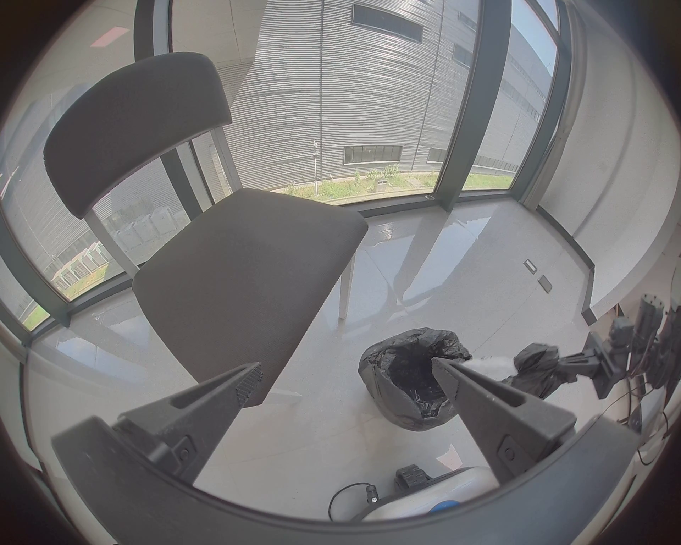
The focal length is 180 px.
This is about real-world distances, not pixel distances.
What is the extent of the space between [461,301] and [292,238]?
806mm

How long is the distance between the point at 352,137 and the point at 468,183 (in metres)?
1.167

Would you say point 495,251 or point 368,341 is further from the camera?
point 495,251

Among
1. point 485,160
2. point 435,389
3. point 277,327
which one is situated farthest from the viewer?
point 485,160

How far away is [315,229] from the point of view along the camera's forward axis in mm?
312

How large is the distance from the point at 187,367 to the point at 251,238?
8.49 inches

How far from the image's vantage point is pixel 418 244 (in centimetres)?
95.7

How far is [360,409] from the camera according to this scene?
0.491 metres

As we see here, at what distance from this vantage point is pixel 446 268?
86.4 cm

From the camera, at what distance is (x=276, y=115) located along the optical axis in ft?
1.838

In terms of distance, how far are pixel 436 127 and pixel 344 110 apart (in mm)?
586

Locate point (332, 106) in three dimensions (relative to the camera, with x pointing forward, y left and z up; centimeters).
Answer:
(61.0, 3.3, 69.0)

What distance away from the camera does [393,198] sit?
1113 mm

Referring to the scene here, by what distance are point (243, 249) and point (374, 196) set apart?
3.162 ft

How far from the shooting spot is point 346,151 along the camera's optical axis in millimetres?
792

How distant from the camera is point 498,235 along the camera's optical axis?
3.597ft

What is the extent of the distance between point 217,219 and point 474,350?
3.098 ft

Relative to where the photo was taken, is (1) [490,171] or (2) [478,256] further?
(1) [490,171]

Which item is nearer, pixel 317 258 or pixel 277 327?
pixel 277 327

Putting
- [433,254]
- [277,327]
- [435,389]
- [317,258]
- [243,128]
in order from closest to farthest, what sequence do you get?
[277,327], [317,258], [435,389], [243,128], [433,254]

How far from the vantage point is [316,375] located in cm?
55.0

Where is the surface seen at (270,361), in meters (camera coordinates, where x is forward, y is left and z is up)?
(0.188, 0.079, -0.101)

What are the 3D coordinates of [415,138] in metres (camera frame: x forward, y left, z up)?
(0.849, -0.420, 0.746)
